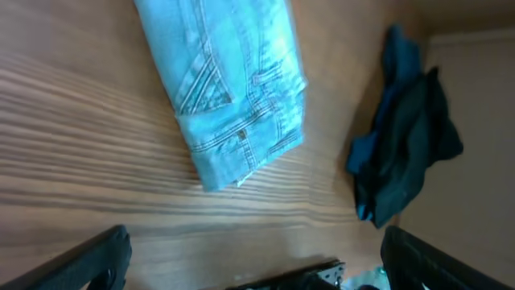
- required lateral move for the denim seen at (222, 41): left
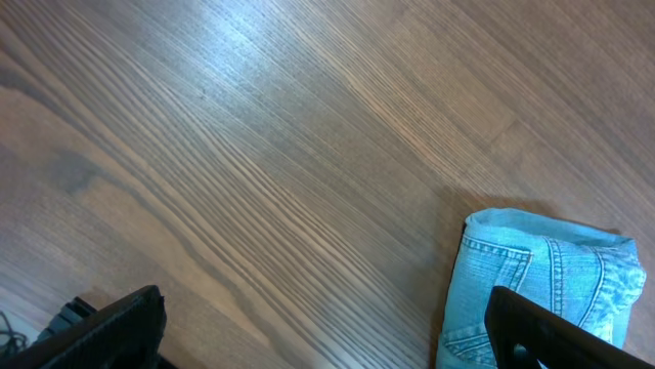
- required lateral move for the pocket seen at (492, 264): right
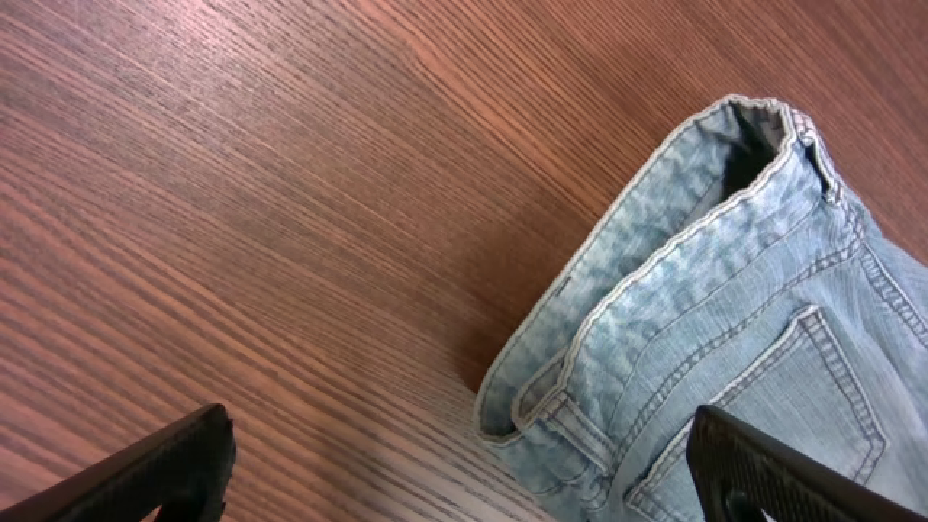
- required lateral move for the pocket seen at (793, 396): right
